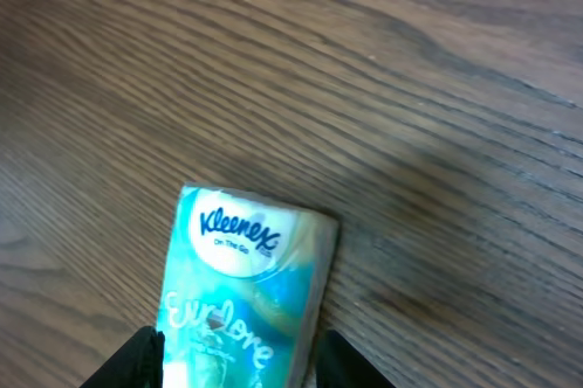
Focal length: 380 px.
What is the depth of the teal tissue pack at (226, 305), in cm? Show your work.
Actual size ≈ 5.2 cm
Edge pixels: (163, 291), (315, 326)
Size in pixels = sqrt((315 - 163)^2 + (326 - 291)^2) = 156 px
Depth = focal length * actual size / size in pixels = 380 * 5.2 / 156 = 12.7 cm
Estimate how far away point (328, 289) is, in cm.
13.4
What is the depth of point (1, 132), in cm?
21.6
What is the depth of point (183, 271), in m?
0.13
